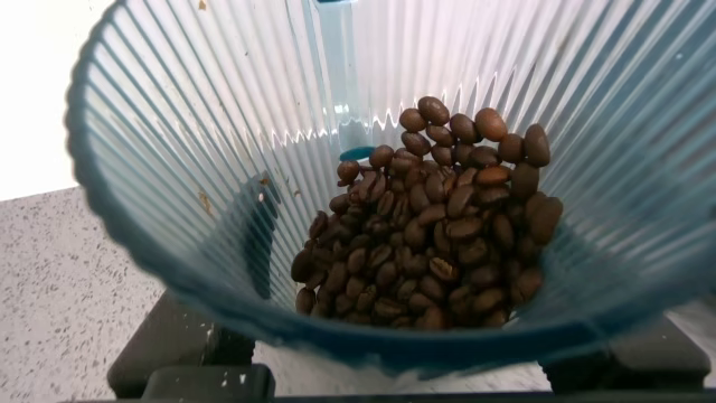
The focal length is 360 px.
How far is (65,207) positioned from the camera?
0.313 metres

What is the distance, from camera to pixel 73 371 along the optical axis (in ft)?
0.746

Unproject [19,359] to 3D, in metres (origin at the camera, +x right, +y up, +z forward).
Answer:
(-0.220, -0.106, 0.238)

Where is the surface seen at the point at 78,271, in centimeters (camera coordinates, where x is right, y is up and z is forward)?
(-20.6, -5.4, 27.1)

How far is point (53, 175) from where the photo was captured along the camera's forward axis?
312 mm

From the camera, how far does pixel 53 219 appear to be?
307mm

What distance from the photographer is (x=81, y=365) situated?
0.749 feet

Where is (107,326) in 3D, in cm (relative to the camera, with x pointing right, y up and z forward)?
(-16.4, -8.5, 24.1)

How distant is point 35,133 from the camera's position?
276 mm

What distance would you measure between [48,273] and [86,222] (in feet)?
0.153

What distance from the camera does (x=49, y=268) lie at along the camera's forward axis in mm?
278

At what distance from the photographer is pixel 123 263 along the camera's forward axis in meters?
0.268

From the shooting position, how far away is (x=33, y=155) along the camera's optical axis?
29.3 centimetres
